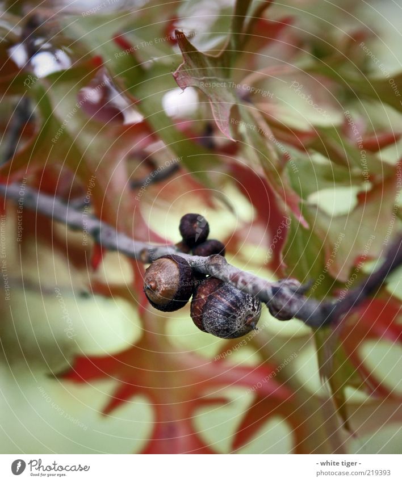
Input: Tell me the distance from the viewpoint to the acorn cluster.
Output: Roughly 12.9 centimeters.
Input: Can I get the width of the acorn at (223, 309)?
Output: Roughly 1.3 centimeters.
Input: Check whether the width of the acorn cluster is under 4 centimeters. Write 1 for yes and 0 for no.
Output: 1
